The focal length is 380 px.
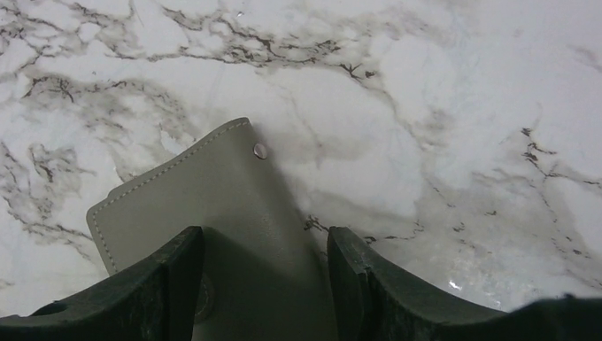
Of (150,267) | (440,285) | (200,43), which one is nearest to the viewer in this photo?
(150,267)

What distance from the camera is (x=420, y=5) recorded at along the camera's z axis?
0.544ft

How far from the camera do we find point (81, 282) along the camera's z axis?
6.43 inches

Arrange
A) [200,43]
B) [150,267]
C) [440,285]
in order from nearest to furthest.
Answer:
[150,267] < [440,285] < [200,43]

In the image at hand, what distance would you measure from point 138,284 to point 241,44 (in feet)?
0.390

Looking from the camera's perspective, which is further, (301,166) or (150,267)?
(301,166)

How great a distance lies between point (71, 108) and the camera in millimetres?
174

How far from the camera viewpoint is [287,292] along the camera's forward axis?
14.3 centimetres

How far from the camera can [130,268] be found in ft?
0.319

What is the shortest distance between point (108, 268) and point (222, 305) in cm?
5.1

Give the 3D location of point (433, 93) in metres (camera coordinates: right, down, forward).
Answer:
(0.054, -0.031, 0.161)

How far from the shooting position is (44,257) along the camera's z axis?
166 millimetres

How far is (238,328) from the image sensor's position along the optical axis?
14.4 centimetres

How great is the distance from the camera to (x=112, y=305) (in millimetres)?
71

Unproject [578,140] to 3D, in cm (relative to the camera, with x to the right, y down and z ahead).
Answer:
(10.8, -1.2, 15.4)

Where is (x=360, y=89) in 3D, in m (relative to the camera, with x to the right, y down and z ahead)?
(0.025, -0.034, 0.163)

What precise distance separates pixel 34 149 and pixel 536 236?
21.9 cm

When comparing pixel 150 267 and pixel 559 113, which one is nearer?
pixel 150 267

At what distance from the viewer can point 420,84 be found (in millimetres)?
162

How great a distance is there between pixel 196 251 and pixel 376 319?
7.2cm

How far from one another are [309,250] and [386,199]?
0.038 m

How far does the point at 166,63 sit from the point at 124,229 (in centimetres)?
7.6

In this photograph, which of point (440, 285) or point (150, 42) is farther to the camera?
point (150, 42)
